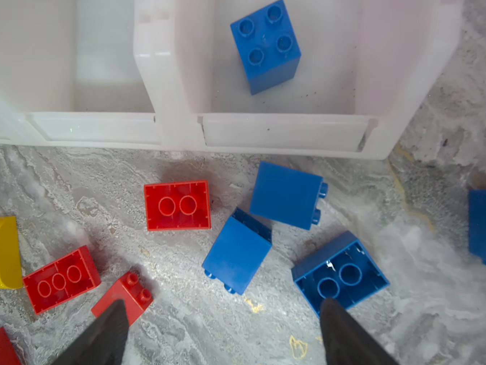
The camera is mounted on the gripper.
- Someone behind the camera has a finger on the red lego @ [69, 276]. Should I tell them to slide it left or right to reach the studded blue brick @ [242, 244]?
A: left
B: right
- B
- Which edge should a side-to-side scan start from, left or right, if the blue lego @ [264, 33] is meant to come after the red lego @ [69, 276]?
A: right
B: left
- B
